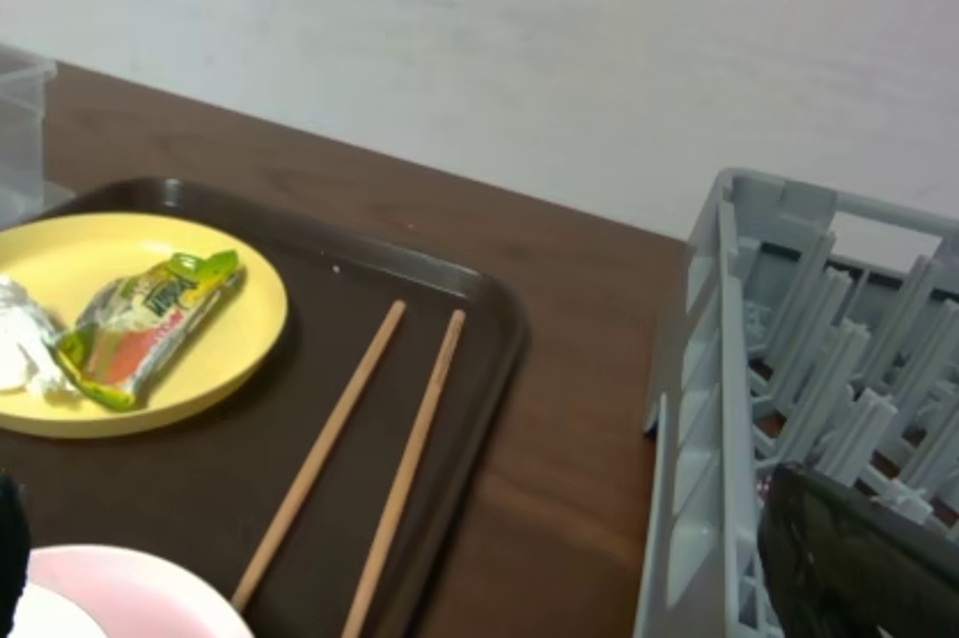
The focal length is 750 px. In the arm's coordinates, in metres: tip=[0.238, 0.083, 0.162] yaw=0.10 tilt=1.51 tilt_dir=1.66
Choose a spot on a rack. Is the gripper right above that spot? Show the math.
Rack: pixel (703, 460)
Going straight down, the gripper lands: below the image
Offset right in the image ≈ 0.121 m
Offset up in the image ≈ 0.126 m
Image right, in the arm's axes = (cos(yaw), sin(yaw)) = (cos(0.10), sin(0.10)) = (0.995, 0.100)
Image up, in the arm's axes = (-sin(yaw), cos(yaw)) = (-0.100, 0.995)
Move = offset right × image right + offset up × image up = 0.121 × (0.995, 0.100) + 0.126 × (-0.100, 0.995) = (0.108, 0.137) m
Target = tip + move = (0.238, 0.083) + (0.108, 0.137) = (0.346, 0.220) m
Length of the move = √(0.108² + 0.137²) = 0.174 m
Lined up (within 0.02 m)? 0.174 ≥ 0.02, so no
